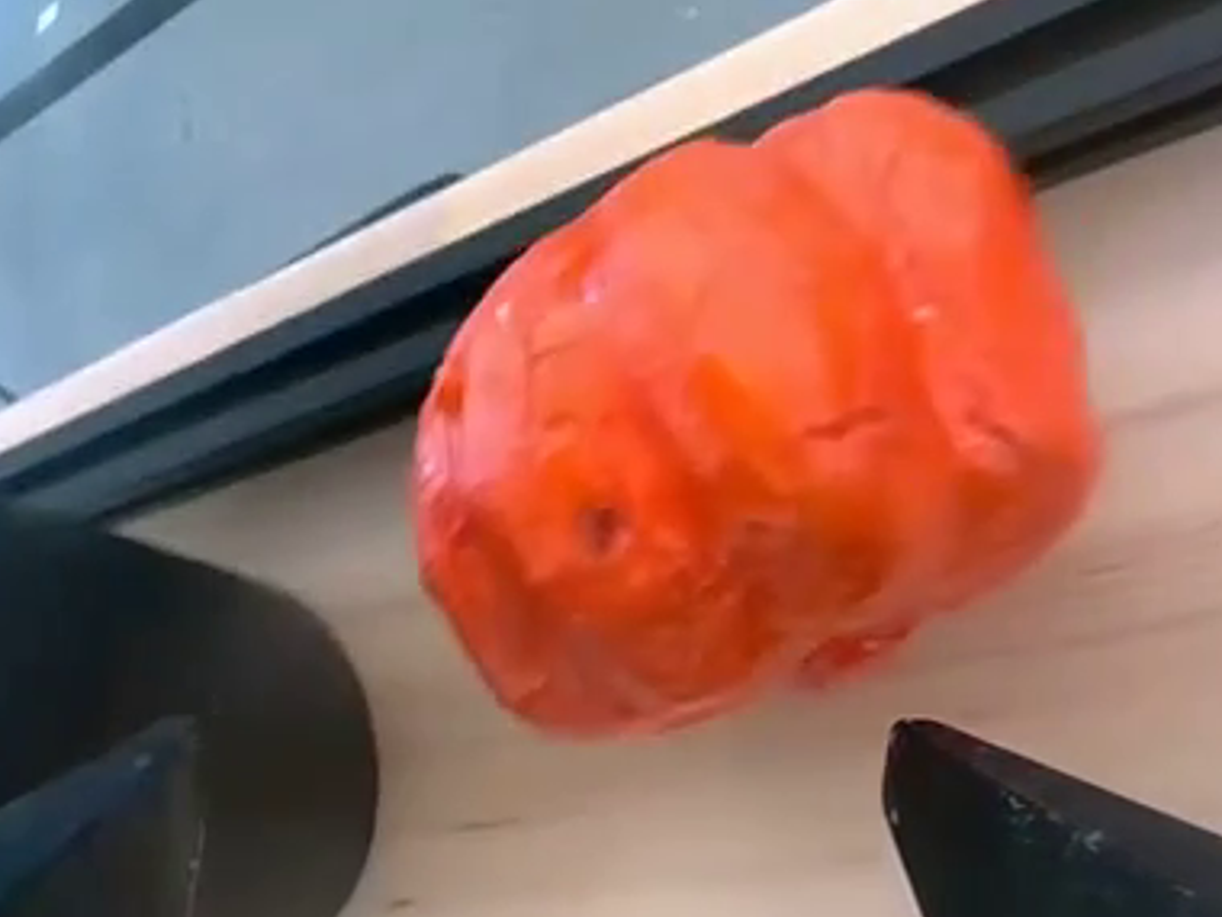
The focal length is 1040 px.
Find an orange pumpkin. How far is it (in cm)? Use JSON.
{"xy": [760, 445], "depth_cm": 9.6}
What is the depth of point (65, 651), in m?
0.146
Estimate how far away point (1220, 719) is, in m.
0.137
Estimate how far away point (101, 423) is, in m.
0.220
